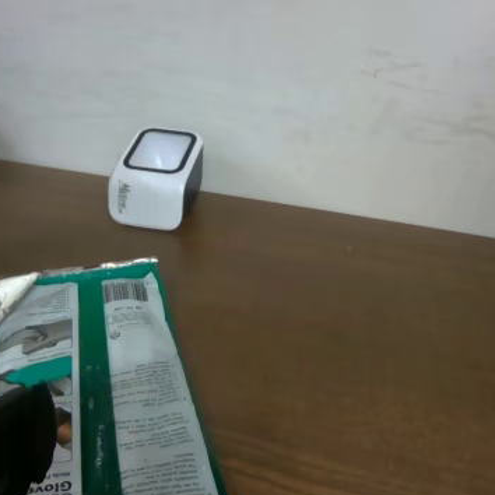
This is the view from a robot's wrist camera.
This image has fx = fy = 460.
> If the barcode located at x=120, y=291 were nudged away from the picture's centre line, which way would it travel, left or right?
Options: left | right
left
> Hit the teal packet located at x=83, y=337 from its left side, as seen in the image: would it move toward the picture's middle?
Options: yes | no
yes
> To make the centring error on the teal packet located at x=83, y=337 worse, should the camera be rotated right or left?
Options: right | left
right
